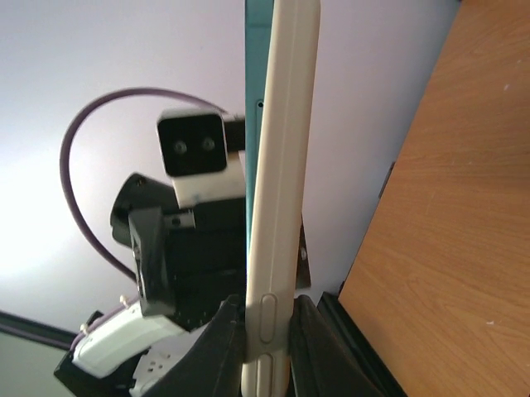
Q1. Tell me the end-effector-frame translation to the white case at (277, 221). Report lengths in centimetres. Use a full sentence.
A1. Along the gripper's own axes, the white case at (277, 221) is offset from the fingertips by 0.1 centimetres to the right, 3.4 centimetres up and 0.6 centimetres back.

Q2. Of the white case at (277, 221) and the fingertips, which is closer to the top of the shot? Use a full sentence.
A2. The white case at (277, 221) is closer to the top edge than the fingertips.

